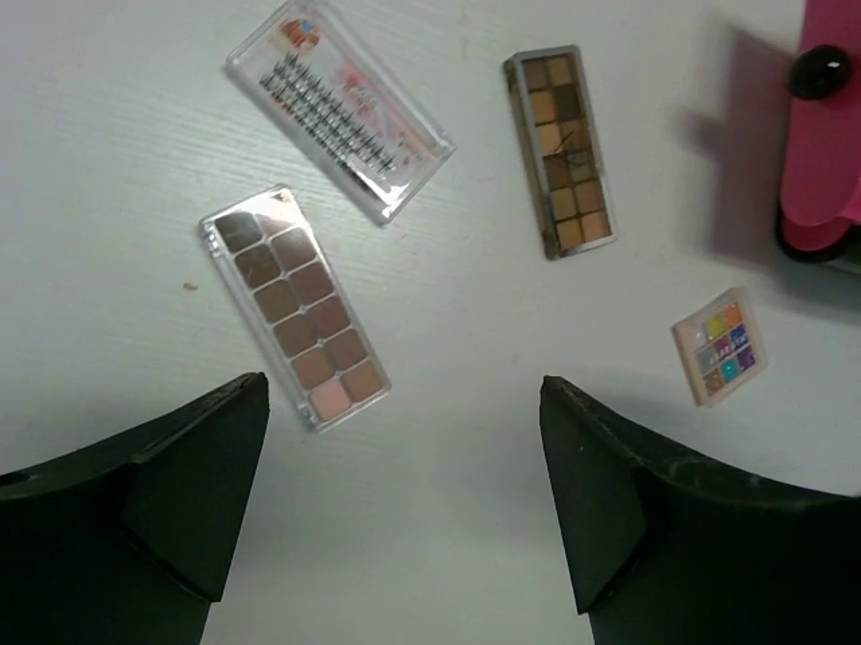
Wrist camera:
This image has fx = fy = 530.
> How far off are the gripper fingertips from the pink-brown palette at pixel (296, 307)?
Around 0.156 m.
